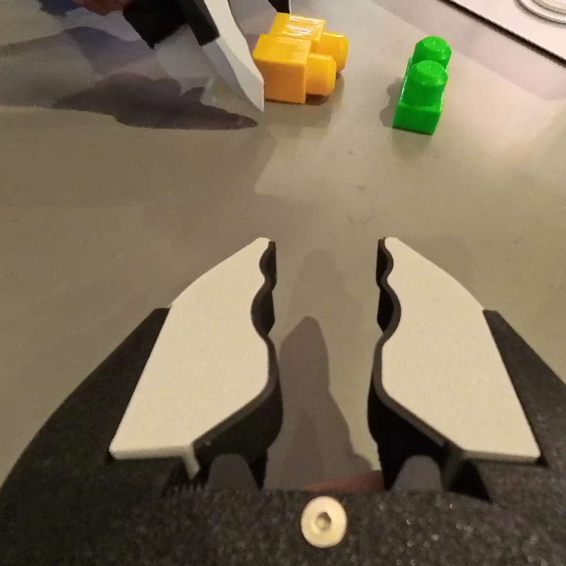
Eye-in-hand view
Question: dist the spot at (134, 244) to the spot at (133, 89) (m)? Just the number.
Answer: 0.144

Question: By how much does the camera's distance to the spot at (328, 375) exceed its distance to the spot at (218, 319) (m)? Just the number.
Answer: 0.090

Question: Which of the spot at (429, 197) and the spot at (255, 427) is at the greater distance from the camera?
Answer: spot at (429, 197)

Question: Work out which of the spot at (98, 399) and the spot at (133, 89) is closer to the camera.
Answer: spot at (98, 399)

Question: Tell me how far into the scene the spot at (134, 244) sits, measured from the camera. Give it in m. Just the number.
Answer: 0.223

